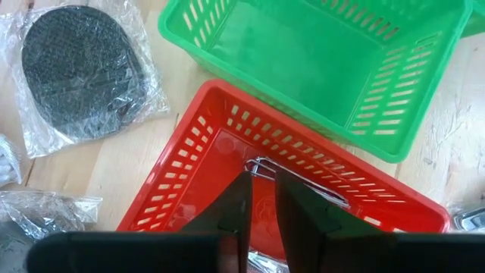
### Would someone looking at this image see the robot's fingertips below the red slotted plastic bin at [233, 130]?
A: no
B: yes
B

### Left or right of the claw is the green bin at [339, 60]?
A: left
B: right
B

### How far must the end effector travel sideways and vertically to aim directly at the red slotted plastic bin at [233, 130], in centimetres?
Left: 1.8 centimetres; up: 0.1 centimetres

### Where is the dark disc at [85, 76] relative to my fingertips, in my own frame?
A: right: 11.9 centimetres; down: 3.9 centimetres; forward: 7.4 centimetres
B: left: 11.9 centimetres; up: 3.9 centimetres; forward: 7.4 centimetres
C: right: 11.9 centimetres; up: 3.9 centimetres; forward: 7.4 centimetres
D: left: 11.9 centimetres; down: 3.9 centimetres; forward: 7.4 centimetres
B

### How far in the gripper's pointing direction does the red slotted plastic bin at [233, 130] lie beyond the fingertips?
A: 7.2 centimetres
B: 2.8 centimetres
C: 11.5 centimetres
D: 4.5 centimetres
A

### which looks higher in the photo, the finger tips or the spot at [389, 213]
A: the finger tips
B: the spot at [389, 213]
A

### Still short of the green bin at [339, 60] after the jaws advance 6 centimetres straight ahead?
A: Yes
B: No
A

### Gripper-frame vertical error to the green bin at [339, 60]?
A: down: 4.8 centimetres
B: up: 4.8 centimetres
B

